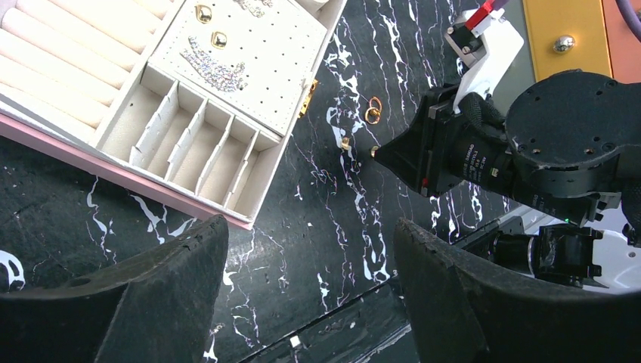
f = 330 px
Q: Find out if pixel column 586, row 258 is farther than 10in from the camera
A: Yes.
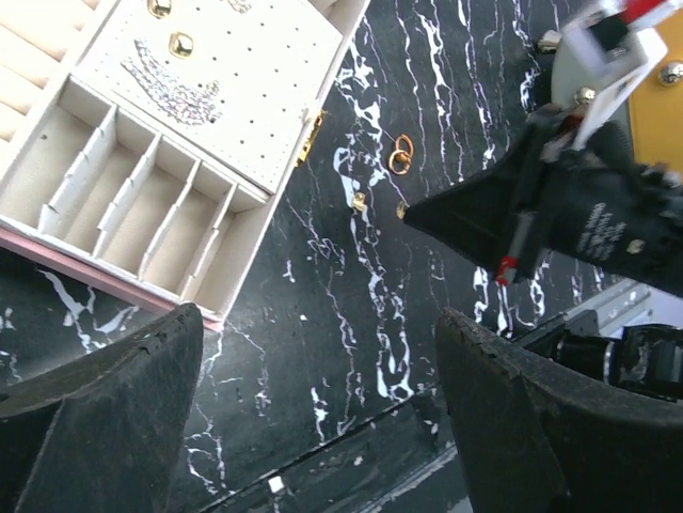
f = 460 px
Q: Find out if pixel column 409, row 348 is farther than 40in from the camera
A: No.
